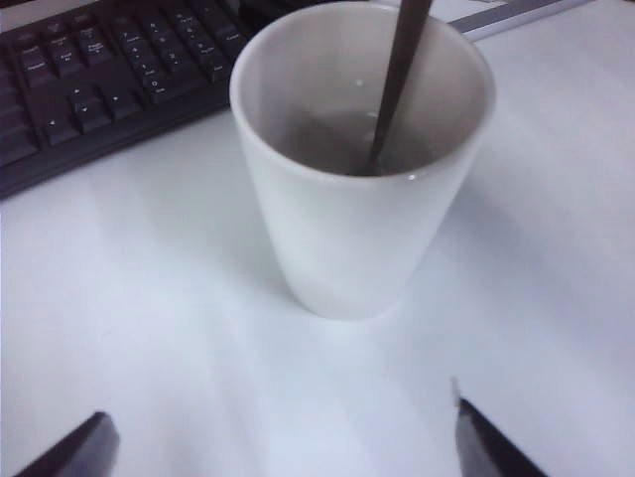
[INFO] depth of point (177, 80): 11 inches
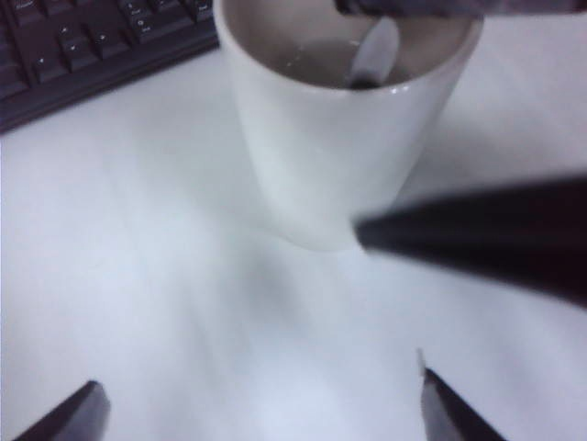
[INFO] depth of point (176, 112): 10 inches
